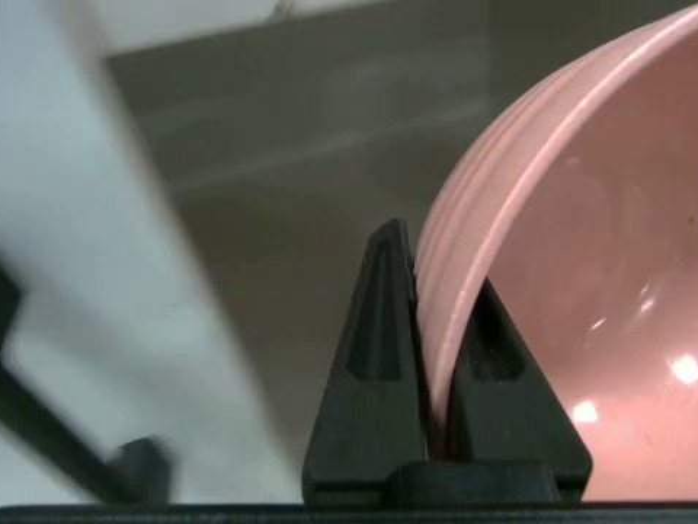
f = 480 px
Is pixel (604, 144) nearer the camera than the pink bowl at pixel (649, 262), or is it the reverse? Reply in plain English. I'd say pixel (604, 144).
